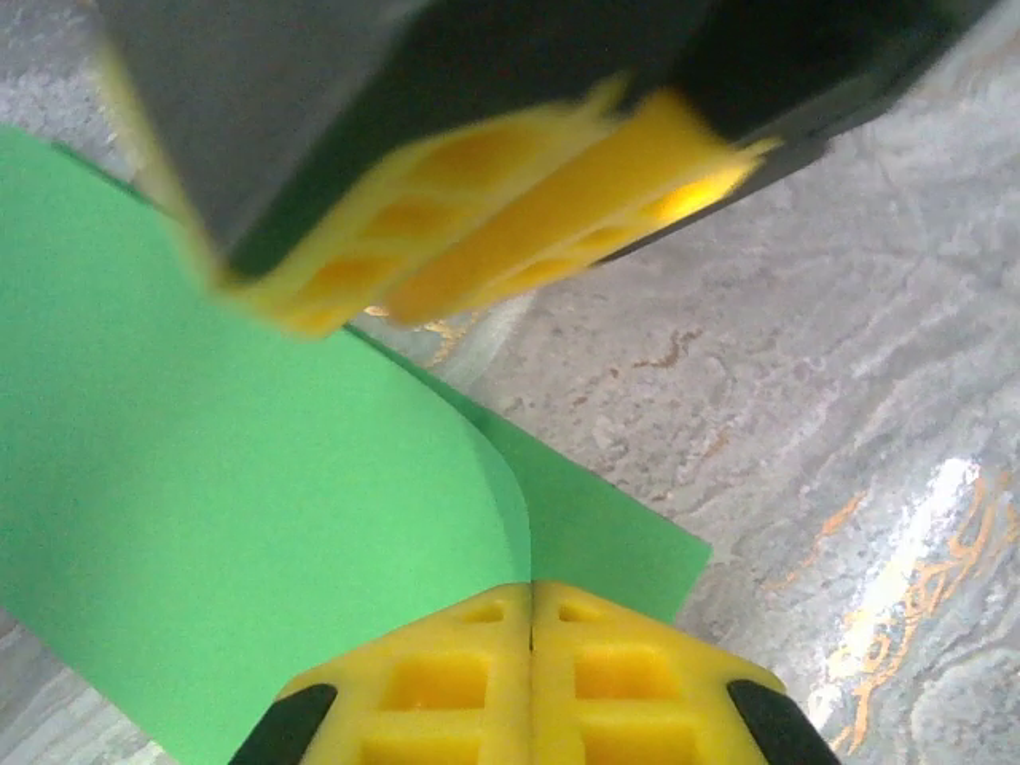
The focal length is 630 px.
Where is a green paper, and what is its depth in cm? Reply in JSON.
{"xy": [235, 501], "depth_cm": 13.9}
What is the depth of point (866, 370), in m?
0.13
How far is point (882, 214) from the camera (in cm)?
13.4
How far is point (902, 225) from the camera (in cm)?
13.3
